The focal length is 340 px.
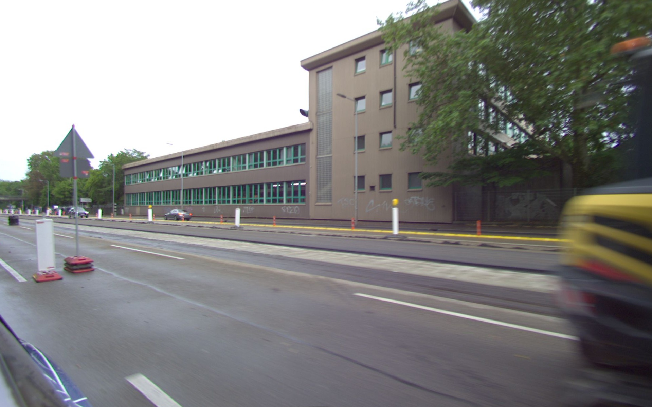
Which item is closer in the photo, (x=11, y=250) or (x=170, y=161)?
(x=11, y=250)

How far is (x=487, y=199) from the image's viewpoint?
26.4 meters

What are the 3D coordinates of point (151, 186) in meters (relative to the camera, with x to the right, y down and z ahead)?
(-31.42, -2.87, 62.94)

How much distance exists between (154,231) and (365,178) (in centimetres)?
1820

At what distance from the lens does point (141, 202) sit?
66.6 m

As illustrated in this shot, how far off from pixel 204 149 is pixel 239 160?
7.02 m

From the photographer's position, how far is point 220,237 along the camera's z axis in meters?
16.5

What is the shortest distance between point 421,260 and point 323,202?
2616 centimetres

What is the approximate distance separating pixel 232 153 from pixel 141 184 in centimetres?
3175

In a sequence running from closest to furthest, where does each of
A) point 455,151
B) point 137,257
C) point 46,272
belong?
1. point 46,272
2. point 137,257
3. point 455,151

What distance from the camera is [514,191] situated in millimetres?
26540

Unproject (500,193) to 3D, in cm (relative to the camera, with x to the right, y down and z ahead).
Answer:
(1417, -69, 2672)

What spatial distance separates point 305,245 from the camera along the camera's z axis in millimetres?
12542

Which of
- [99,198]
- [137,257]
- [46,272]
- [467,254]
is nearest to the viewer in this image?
[46,272]

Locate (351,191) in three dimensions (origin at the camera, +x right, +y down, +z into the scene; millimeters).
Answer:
(2876, -1056, 32270)

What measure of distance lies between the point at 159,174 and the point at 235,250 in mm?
55947

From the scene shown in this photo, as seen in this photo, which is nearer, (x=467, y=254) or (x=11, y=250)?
(x=467, y=254)

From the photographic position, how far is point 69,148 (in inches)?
321

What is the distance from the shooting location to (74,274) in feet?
25.6

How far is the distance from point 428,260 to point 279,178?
3159 cm

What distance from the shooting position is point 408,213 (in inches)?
1113

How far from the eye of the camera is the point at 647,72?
7.49ft

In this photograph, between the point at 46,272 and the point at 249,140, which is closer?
the point at 46,272
